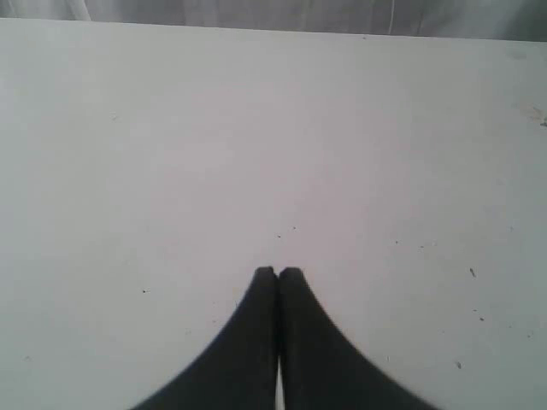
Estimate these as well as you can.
the spot at pixel (440, 174) depth ... 15 inches.
distance the spot at pixel (518, 231) to the spot at pixel (57, 232) ... 14 inches.
the spot at pixel (279, 192)–the spot at pixel (409, 96) distance ... 9 inches.
